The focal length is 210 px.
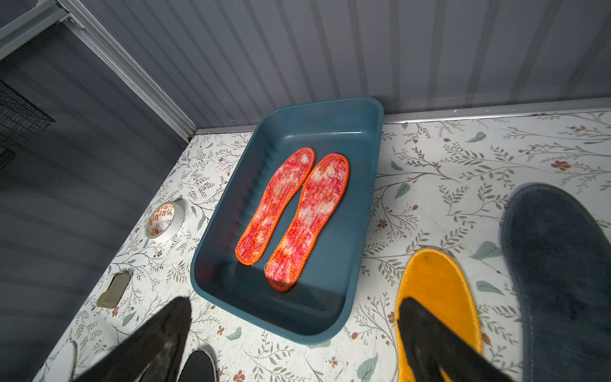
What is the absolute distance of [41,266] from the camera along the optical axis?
0.49 metres

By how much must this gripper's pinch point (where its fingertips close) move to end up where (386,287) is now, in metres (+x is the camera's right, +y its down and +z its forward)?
(0.116, 0.070, 0.180)

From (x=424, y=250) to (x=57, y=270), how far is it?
0.78 meters

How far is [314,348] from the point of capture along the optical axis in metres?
0.27

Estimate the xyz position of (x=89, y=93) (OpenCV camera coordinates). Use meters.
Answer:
(-0.517, -0.219, 0.536)

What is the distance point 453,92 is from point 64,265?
2.940ft

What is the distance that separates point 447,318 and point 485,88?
0.32m

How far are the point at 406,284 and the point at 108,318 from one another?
559 millimetres

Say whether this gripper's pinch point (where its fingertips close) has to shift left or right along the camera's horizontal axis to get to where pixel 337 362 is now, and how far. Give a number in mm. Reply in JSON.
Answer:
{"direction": "right", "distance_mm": 50}

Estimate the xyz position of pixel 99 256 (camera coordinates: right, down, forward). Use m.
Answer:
(-0.525, 0.172, 0.573)

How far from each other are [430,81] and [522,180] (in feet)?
0.61

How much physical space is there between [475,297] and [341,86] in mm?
365

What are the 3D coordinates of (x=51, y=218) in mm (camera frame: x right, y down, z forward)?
(-564, 67, 493)

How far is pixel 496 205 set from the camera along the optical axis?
274 millimetres

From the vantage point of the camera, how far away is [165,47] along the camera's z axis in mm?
506

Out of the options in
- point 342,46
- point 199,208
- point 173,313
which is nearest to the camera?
point 173,313

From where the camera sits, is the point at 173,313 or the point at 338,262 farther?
the point at 338,262

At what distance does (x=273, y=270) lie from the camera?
1.095 feet

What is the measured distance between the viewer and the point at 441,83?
347 mm

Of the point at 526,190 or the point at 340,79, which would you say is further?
the point at 340,79

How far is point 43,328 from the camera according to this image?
1.624 ft

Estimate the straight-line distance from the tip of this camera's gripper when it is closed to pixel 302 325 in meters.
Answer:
0.22

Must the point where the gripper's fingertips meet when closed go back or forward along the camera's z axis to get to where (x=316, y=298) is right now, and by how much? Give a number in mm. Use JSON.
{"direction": "forward", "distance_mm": 203}

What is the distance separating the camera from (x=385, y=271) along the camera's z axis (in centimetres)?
28.5

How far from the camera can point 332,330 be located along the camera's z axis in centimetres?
21.3

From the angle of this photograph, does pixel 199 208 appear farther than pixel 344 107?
Yes

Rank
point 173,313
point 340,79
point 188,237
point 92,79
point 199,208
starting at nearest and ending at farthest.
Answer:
1. point 173,313
2. point 340,79
3. point 188,237
4. point 199,208
5. point 92,79
